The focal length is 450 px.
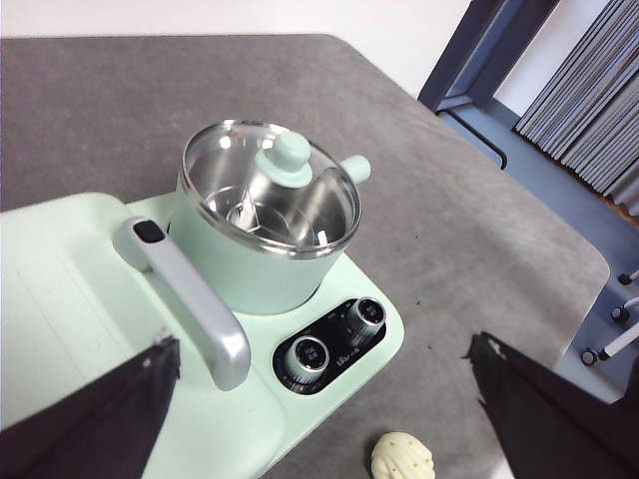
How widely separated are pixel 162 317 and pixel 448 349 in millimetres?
346

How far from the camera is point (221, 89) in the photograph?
72.4cm

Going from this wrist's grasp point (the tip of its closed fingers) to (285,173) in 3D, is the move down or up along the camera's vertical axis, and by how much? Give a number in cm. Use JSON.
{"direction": "up", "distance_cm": 8.3}

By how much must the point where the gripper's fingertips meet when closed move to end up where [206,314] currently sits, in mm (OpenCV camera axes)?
(-79, 19, 171)

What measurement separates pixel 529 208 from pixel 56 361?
822 millimetres

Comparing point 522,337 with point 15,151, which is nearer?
point 15,151

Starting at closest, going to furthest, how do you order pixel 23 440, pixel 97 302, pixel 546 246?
pixel 23 440 → pixel 97 302 → pixel 546 246

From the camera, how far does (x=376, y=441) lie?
1.383 ft

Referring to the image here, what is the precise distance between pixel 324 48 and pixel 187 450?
926 millimetres

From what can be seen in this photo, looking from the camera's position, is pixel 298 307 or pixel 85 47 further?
pixel 85 47

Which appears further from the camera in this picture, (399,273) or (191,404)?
(399,273)

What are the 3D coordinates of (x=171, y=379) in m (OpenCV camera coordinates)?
(-0.041, 0.036, 0.118)

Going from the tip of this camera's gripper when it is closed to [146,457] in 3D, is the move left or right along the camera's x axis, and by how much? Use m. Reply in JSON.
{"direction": "left", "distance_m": 0.043}

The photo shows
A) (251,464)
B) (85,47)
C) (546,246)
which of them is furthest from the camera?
(546,246)

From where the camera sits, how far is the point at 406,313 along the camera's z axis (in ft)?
1.80

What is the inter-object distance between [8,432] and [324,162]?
376 millimetres

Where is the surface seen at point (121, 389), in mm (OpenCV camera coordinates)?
(-42, 31, 94)

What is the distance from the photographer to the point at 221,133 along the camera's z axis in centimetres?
40.1

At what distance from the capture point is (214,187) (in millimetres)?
384

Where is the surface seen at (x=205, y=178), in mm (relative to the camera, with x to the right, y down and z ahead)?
(-102, -52, 379)

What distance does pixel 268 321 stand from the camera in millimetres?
395

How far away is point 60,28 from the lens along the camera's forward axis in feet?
2.10

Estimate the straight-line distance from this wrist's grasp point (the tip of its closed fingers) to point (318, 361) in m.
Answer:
0.25

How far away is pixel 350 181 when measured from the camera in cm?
42.4

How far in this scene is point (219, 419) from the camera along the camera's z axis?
0.949 feet

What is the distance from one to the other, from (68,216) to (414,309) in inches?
15.20

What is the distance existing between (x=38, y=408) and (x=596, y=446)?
0.28 meters
